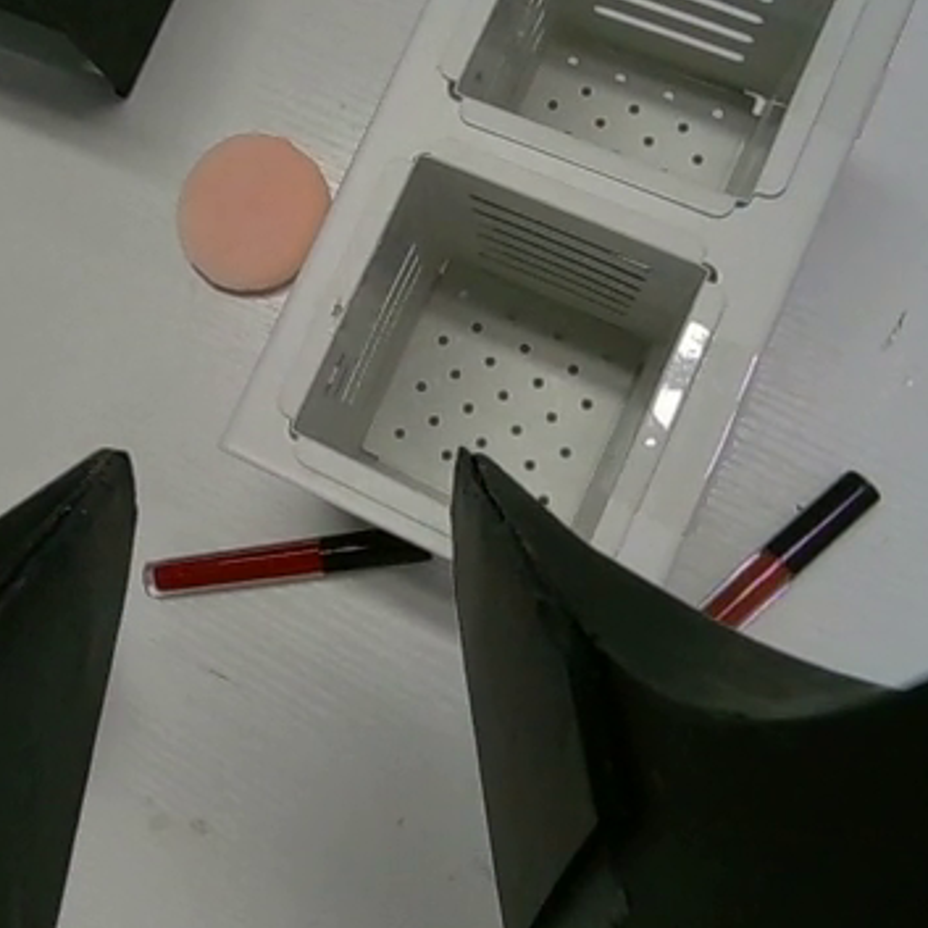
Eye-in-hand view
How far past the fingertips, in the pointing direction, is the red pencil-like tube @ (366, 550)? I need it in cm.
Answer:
The axial distance from the jaws to the red pencil-like tube @ (366, 550) is 9.4 cm.
